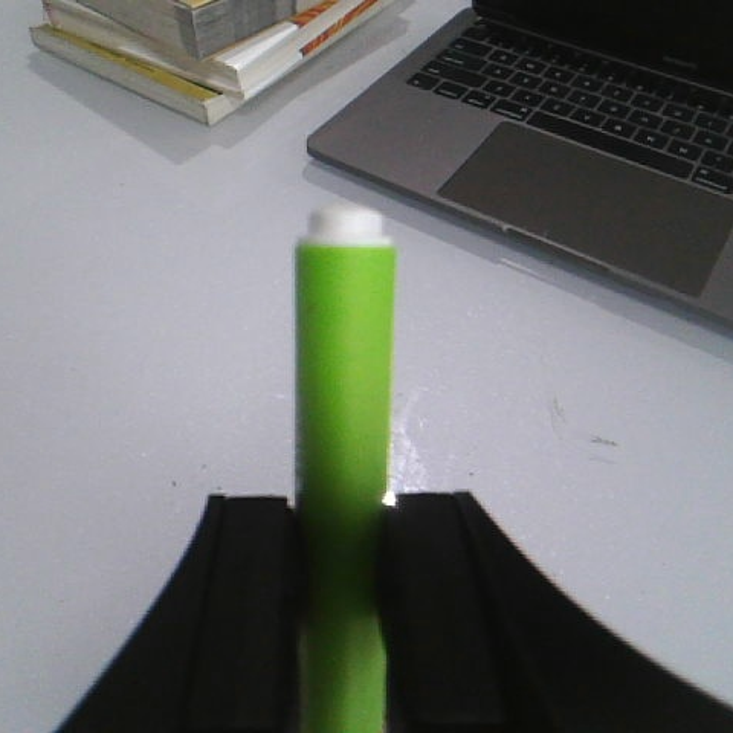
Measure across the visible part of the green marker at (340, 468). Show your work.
Real size ~ 1.4 cm
Edges: (295, 468), (388, 468)
Size in the image = 388 - 295 = 93 px
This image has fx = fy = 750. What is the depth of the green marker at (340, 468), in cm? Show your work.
Depth = focal length * real size / size in the image = 750 * 1.4 / 93 = 11.3 cm
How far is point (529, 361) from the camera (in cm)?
33.4
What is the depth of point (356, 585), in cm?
11.2
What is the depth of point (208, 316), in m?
0.346
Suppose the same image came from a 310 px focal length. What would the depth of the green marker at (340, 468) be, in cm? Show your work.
Depth = focal length * real size / size in the image = 310 * 1.4 / 93 = 4.7 cm
